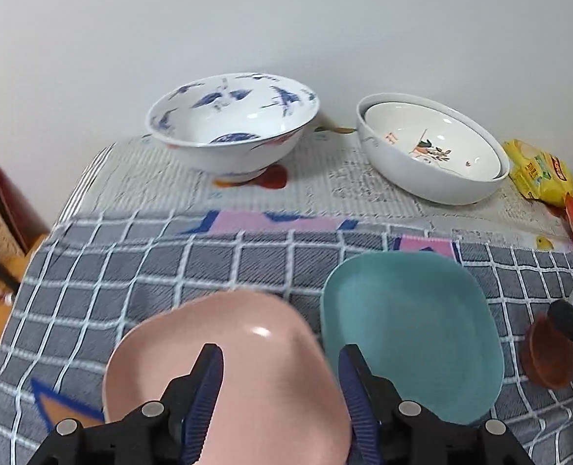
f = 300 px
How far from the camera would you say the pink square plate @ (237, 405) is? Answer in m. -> The camera is 0.161 m from the pink square plate @ (237, 405).
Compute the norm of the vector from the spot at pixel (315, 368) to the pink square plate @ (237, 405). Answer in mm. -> About 54 mm apart.
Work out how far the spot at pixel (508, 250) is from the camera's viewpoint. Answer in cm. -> The depth is 26.9 cm.
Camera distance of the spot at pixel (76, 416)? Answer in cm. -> Depth: 14.1 cm.
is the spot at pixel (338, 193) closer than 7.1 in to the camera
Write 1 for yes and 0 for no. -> 0
